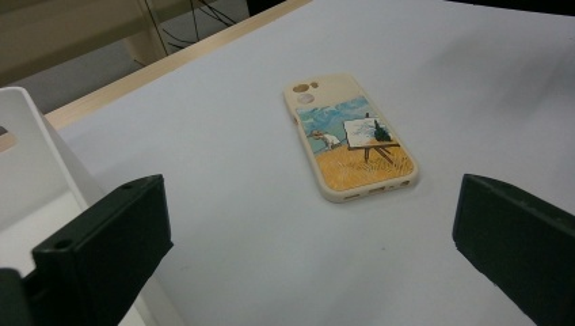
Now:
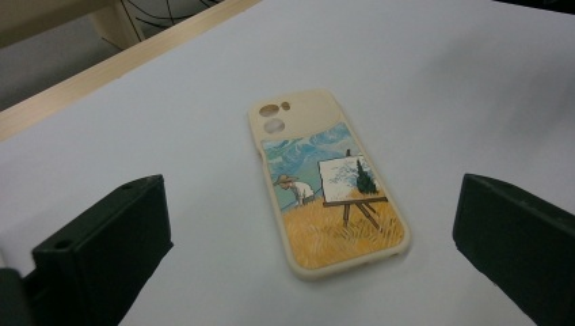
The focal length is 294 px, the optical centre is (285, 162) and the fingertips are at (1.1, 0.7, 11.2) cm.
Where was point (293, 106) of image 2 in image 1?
[320, 85]
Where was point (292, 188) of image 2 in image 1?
[322, 138]
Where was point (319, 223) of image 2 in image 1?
[345, 161]
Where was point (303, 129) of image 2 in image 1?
[329, 100]
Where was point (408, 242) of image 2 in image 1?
[417, 174]
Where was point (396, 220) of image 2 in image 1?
[407, 158]
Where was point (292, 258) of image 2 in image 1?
[324, 183]
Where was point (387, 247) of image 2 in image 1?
[400, 176]
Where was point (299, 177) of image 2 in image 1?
[327, 131]
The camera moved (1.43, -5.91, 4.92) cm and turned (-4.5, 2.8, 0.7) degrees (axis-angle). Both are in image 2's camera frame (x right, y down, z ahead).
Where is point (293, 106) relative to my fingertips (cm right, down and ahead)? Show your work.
Match in image 1: (320, 85)
Lens distortion: small
With the camera's turn undone = (320, 85) rotated by (4.5, -2.8, -0.7) degrees = (305, 60)
Parallax in y = 60 - 106 = -46 px
Pixels from centre = 60 - 162 = -102 px
Depth = (focal length * move down - pixels from centre * move ahead) / parallax = (294 * (-5.91) - (-102) * 4.92) / (-46) = (-1737.54 - (-501.84)) / (-46) = -1235.7 / (-46) = 26.9 cm
Right of the camera = (x - centre x) * depth / focal length = (293 - 285) * 26.9 / 294 = 0.7 cm
Down from the camera = (y - centre y) * depth / focal length = (106 - 162) * 26.9 / 294 = -5.1 cm
Offset = (right, down, depth) - fingertips = (0.7, -5.1, 26.9) - (1.1, 0.7, 11.2) = (-0.4, -5.8, 15.7) cm
If I closed now, would that point be between the fingertips? no
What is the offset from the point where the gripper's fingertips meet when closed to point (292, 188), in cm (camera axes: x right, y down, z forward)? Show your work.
Match in image 1: (322, 138)
Lens distortion: small
With the camera's turn undone = (322, 138) rotated by (4.5, -2.8, -0.7) degrees = (307, 114)
Parallax in y = 114 - 188 = -74 px
Pixels from centre = 114 - 162 = -48 px
Depth = (focal length * move down - pixels from centre * move ahead) / parallax = (294 * (-5.91) - (-48) * 4.92) / (-74) = (-1737.54 - (-236.16)) / (-74) = -1501.38 / (-74) = 20.3 cm
Right of the camera = (x - centre x) * depth / focal length = (292 - 285) * 20.3 / 294 = 0.5 cm
Down from the camera = (y - centre y) * depth / focal length = (188 - 162) * 20.3 / 294 = 1.8 cm
Offset = (right, down, depth) - fingertips = (0.5, 1.8, 20.3) - (1.1, 0.7, 11.2) = (-0.6, 1.1, 9.1) cm
If I closed now, would that point be between the fingertips? no
